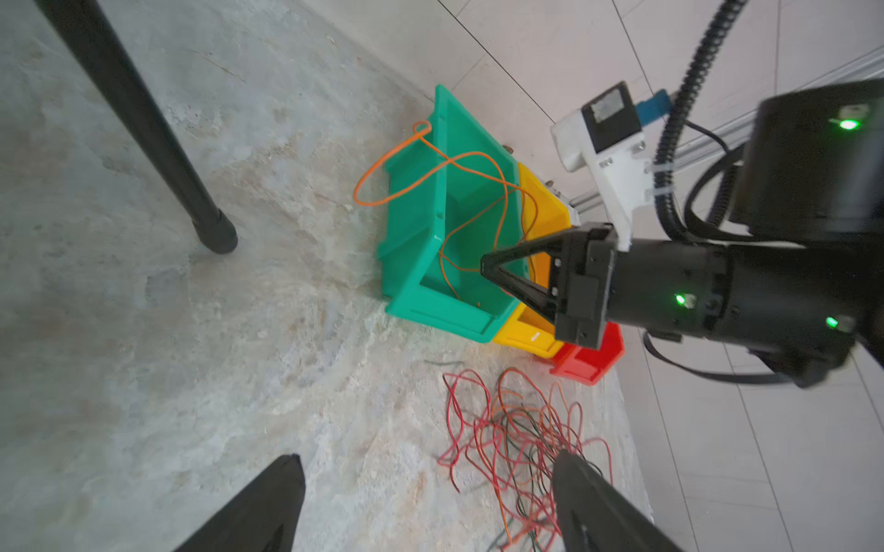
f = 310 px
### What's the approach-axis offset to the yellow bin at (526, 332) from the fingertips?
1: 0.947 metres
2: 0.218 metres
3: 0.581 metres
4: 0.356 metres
2

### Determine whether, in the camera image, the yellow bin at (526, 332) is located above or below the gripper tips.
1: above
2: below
1

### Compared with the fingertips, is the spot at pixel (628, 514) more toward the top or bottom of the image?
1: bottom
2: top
1

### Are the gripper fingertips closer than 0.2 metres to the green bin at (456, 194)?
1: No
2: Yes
1

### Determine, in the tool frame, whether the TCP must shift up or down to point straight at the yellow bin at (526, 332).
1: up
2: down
2

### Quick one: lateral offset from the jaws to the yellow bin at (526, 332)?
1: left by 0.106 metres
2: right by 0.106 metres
2

